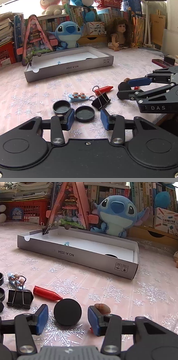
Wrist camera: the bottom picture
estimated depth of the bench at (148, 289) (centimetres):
24.3
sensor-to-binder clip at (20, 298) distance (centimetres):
17.6
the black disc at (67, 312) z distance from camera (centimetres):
14.9
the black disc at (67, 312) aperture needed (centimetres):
3.0
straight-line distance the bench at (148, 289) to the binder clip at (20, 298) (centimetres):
22.4
